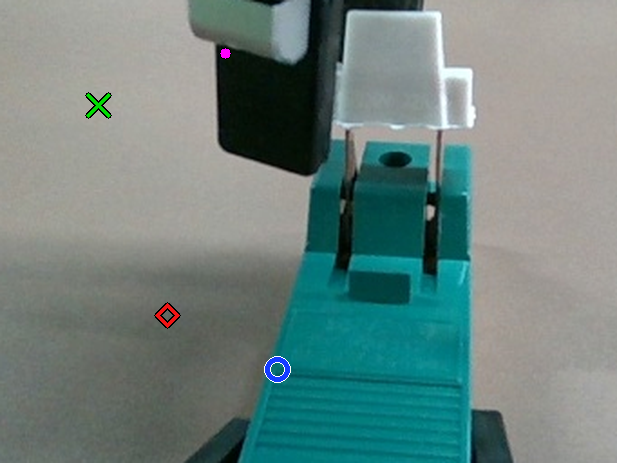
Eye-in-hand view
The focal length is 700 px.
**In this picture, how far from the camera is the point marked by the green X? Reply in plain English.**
Approximately 32.9 centimetres.

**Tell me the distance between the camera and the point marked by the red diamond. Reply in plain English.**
Close to 20.9 centimetres.

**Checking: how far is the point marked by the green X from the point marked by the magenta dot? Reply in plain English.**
~20.8 centimetres

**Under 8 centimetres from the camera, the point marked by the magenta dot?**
No

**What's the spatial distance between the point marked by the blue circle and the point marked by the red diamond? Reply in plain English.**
7.1 centimetres

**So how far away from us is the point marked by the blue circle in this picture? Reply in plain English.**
Its depth is about 14.6 centimetres.

